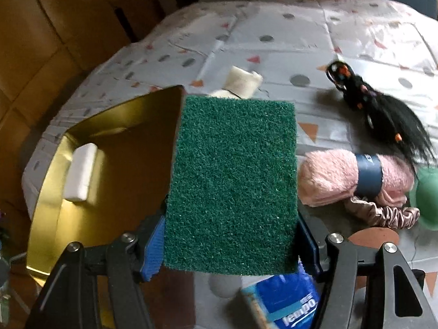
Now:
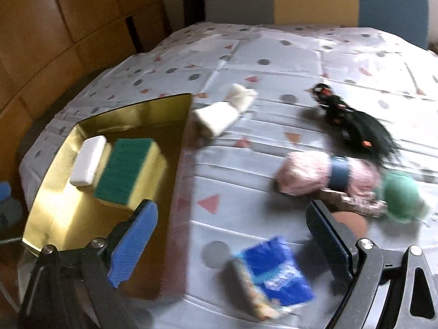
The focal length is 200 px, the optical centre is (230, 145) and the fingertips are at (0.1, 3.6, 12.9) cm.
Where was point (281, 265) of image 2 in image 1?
[300, 299]
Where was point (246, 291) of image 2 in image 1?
[261, 328]
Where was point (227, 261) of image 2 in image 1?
[238, 294]
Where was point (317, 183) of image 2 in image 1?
[344, 192]
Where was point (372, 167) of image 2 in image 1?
[405, 166]
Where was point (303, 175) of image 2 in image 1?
[328, 185]
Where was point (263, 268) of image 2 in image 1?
[279, 303]
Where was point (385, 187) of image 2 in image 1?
[417, 188]
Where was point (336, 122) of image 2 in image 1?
[359, 107]
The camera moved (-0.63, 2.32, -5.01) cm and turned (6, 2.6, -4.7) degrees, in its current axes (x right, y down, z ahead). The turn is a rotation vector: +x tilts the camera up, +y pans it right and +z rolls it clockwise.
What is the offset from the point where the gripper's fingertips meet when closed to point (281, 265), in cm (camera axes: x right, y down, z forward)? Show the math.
In image 1: (300, 299)
Lens distortion: too large to triangulate
Depth by eye ~ 14.7 cm
Right of the camera ~ 4.4 cm
Down from the camera ~ 10.5 cm
Offset = (right, down, depth) - fingertips = (4.4, 10.5, 14.7) - (0.1, 3.6, 12.9) = (4.3, 6.9, 1.8) cm
Between the fingers? no
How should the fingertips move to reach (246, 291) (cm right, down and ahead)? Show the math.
In image 1: (261, 328)
Lens distortion: too large to triangulate
Depth by eye ~ 13.9 cm
Right of the camera ~ 1.3 cm
Down from the camera ~ 12.7 cm
Offset = (right, down, depth) - fingertips = (1.3, 12.7, 13.9) - (0.1, 3.6, 12.9) = (1.2, 9.1, 1.0) cm
Between the fingers? no
